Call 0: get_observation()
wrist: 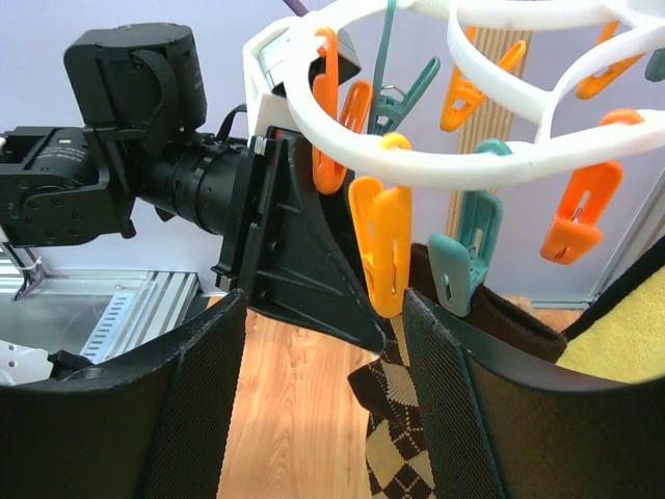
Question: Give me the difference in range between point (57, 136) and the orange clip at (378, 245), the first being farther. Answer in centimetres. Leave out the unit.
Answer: 10.9

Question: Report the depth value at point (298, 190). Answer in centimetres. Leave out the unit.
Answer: 19.9

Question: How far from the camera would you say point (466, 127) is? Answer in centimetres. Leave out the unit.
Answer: 39.7

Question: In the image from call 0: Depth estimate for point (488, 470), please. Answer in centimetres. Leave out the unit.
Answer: 7.4

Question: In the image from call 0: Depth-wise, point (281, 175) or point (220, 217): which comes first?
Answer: point (281, 175)

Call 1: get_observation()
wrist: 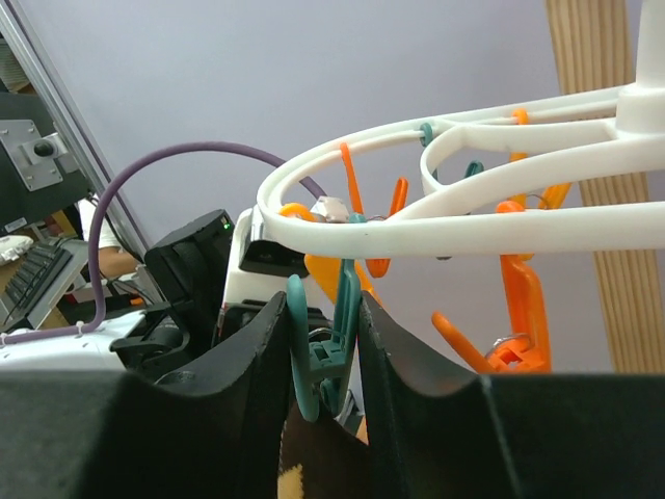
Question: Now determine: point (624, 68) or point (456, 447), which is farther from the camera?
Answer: point (624, 68)

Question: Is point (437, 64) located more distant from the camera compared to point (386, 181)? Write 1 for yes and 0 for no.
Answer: 0

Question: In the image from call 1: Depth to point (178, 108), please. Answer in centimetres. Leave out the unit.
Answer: 57.2

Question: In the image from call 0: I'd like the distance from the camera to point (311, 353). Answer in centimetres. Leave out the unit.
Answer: 60.1

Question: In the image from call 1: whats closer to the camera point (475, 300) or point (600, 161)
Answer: point (600, 161)

